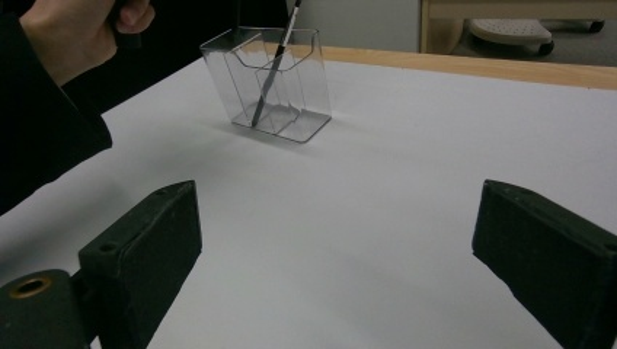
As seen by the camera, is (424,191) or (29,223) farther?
(29,223)

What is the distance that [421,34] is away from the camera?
1.400m

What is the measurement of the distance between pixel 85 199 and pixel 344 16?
1452mm

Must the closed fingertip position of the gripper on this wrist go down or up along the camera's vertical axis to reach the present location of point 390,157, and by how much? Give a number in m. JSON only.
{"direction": "up", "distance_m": 0.022}

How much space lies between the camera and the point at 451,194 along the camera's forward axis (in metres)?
0.256

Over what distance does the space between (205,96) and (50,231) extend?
268mm

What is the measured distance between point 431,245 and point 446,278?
2.7 cm

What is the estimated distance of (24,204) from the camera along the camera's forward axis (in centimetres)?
36.5

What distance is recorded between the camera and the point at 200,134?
40.6 centimetres

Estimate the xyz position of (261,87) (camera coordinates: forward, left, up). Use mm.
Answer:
(325, 48, 88)

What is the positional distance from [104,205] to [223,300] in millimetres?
198

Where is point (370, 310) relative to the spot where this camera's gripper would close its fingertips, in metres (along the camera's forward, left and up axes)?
(0.088, -0.031, -0.080)

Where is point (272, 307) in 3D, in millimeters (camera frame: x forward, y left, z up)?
(213, 24, -91)

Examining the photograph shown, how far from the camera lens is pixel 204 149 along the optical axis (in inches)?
14.91

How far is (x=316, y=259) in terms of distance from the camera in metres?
0.235

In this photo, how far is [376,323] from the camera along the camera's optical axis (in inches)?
7.61

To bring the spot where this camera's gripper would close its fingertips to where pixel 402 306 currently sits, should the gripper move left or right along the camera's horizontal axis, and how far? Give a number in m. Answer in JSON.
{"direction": "right", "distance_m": 0.050}

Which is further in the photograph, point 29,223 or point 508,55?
point 508,55

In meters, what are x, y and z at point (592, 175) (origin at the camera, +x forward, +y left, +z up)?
(0.243, -0.221, -0.001)

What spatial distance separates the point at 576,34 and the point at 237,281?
7.051 ft

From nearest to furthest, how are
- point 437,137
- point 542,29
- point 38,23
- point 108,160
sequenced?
point 38,23 < point 437,137 < point 108,160 < point 542,29

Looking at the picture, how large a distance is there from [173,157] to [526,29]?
1.829 meters

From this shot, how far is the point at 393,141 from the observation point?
32.1 centimetres

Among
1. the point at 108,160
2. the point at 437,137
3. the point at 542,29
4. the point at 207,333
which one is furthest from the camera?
the point at 542,29

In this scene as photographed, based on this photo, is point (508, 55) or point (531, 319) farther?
point (508, 55)

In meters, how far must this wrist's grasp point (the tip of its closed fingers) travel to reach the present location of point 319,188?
0.178

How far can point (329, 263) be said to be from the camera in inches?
9.07
